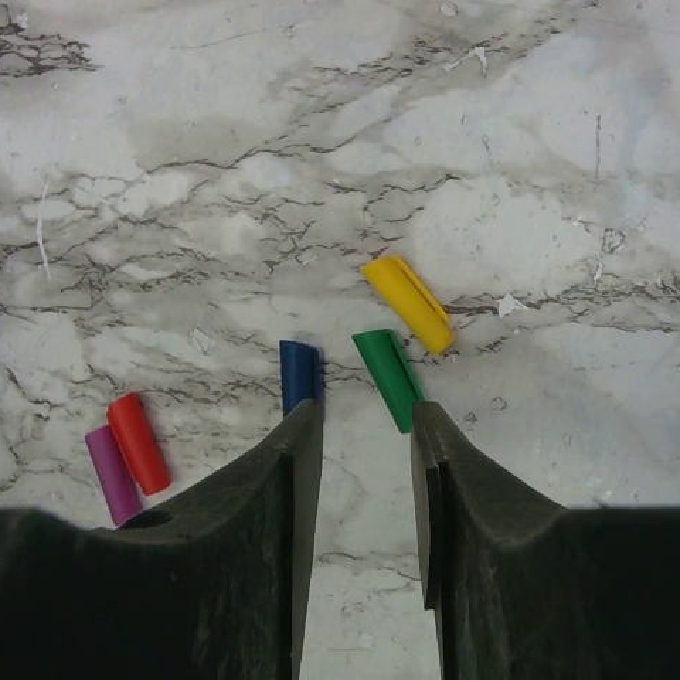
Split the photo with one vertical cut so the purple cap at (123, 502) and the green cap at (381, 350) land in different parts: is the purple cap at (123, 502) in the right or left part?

Left.

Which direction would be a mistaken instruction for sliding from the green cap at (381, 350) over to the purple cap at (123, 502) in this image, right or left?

Right.

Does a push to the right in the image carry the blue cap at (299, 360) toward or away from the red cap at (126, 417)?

Away from.

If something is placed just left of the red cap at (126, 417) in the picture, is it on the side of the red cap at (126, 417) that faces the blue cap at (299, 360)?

No.

